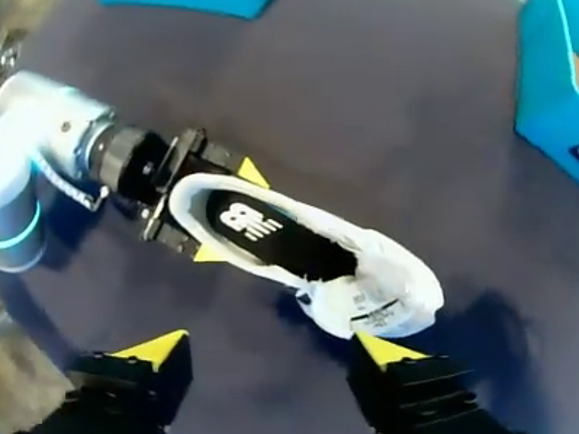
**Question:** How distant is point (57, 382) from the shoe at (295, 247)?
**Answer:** 178.6 cm.

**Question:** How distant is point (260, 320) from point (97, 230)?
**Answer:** 26.0 cm.

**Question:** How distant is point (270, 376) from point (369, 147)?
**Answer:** 30.1 cm.

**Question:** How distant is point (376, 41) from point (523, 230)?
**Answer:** 32.6 cm.

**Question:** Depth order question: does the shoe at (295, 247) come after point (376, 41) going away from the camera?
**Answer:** No.

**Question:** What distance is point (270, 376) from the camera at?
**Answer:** 33.4 cm.

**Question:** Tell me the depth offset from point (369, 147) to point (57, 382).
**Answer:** 79.8 cm.

